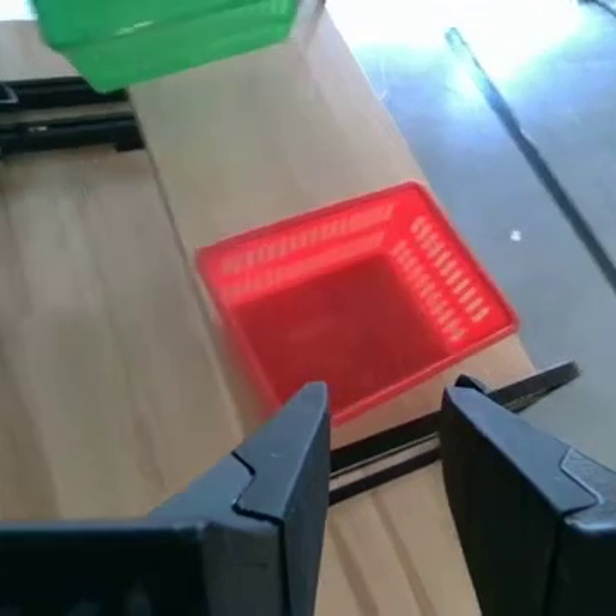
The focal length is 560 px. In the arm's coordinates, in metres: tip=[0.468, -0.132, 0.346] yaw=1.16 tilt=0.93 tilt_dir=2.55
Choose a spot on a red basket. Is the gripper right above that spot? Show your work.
Red basket: at (356, 298)
Spot straight below the gripper: (238, 579)
Error right in the picture ≈ 0.049 m
Error up in the picture ≈ 0.152 m
Picture right, in the arm's axes = (cos(yaw), sin(yaw)) = (cos(1.16), sin(1.16)) = (0.399, 0.917)
Picture up, in the arm's axes = (-sin(yaw), cos(yaw)) = (-0.917, 0.399)
Move = error right · picture right + error up · picture up = 0.049 · (0.399, 0.917) + 0.152 · (-0.917, 0.399) = (-0.120, 0.106) m
New position = tip + move = (0.468, -0.132) + (-0.120, 0.106) = (0.348, -0.026) m
Distance to move = √((-0.120)² + 0.106²) = 0.160 m
Lined up (within 0.02 m)? 0.160 ≥ 0.02, so no
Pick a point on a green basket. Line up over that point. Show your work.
Green basket: at (129, 41)
Spot straight below the gripper: (238, 579)
Error right in the picture ≈ -0.102 m
Error up in the picture ≈ 0.237 m
Picture right, in the arm's axes = (cos(yaw), sin(yaw)) = (cos(1.16), sin(1.16)) = (0.399, 0.917)
Picture up, in the arm's axes = (-sin(yaw), cos(yaw)) = (-0.917, 0.399)
Move = error right · picture right + error up · picture up = -0.102 · (0.399, 0.917) + 0.237 · (-0.917, 0.399) = (-0.258, 0.001) m
New position = tip + move = (0.468, -0.132) + (-0.258, 0.001) = (0.210, -0.131) m
Distance to move = √((-0.258)² + 0.001²) = 0.258 m
Lined up before the move (within 0.02 m)? 0.258 ≥ 0.02, so no
